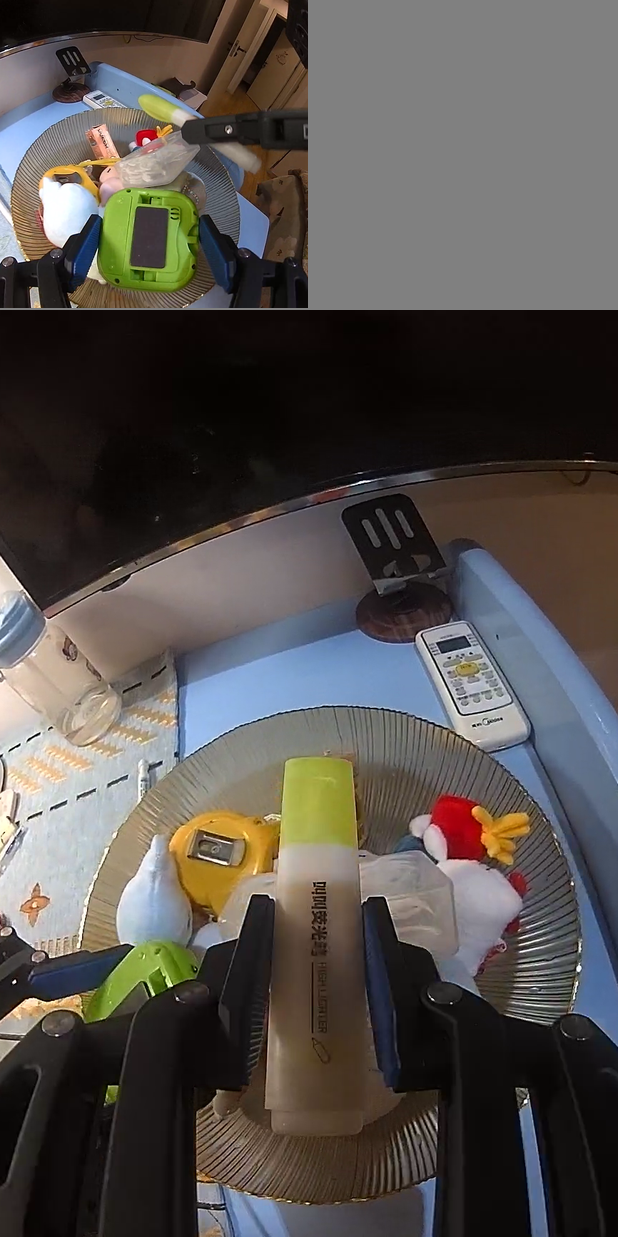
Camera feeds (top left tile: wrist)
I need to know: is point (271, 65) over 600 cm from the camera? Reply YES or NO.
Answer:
NO.
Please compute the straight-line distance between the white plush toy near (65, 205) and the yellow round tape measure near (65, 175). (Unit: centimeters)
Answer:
7.4 cm
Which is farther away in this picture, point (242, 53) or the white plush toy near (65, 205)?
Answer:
That would be point (242, 53).
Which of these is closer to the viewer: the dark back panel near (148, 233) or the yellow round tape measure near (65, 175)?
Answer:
The dark back panel is closer to the camera.
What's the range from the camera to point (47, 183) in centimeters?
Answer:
Somewhere near 14.5 cm.
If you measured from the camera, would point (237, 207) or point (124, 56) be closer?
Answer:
Closer: point (237, 207)
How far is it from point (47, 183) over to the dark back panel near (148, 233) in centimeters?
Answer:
It's about 10.9 cm.
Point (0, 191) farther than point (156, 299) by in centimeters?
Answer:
About 6.2 cm further away.
